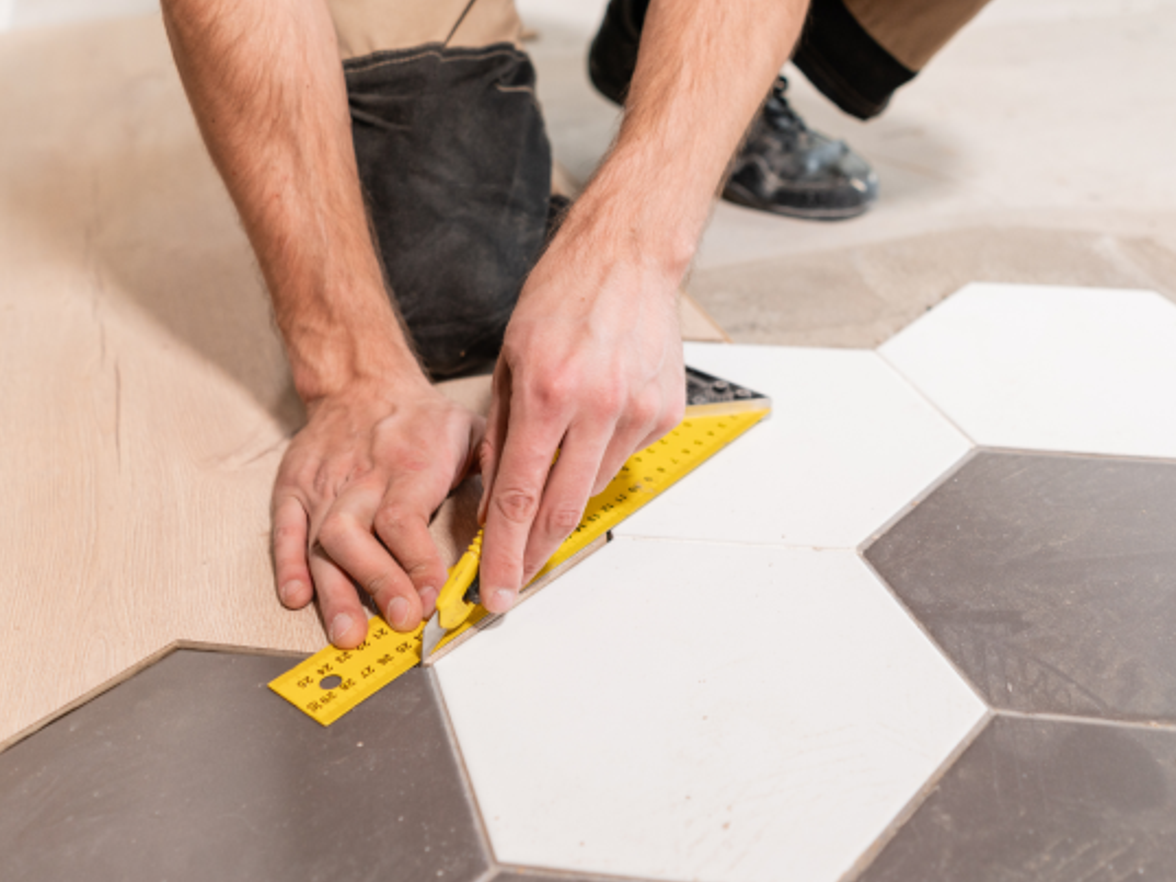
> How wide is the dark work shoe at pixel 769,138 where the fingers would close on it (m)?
0.107m.
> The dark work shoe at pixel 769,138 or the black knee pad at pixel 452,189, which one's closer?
The black knee pad.
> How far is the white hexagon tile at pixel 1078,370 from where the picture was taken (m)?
0.745m.
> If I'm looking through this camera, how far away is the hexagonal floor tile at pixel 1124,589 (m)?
0.582m.
